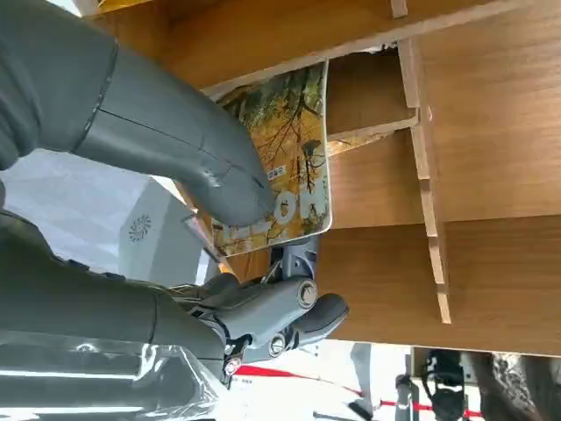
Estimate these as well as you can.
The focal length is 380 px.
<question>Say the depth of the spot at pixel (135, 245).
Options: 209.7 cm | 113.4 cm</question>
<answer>113.4 cm</answer>
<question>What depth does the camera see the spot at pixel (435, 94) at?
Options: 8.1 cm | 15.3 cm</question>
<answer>15.3 cm</answer>
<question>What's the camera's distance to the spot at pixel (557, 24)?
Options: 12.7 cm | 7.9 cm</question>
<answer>12.7 cm</answer>
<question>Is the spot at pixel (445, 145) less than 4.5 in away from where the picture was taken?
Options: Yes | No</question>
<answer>No</answer>
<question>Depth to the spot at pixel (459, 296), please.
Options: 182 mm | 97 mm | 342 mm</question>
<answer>182 mm</answer>
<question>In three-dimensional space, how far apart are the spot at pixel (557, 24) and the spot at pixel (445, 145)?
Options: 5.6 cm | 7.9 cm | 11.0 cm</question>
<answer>5.6 cm</answer>
